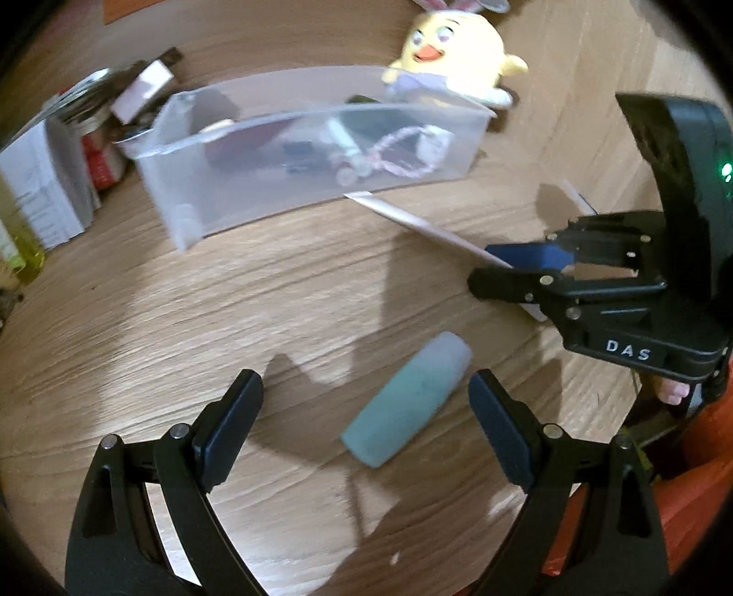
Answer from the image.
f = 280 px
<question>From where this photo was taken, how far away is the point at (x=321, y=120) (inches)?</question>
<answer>~5.5 inches</answer>
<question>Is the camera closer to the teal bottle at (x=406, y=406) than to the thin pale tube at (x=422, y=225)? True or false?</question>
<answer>True</answer>
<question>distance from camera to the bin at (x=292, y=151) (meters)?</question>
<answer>~0.150 meters</answer>
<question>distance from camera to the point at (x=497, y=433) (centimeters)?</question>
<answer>~7.9 centimeters</answer>
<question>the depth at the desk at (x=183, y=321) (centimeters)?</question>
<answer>~13.4 centimeters</answer>
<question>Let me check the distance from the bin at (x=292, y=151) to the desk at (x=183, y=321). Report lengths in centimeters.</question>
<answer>~11.8 centimeters</answer>
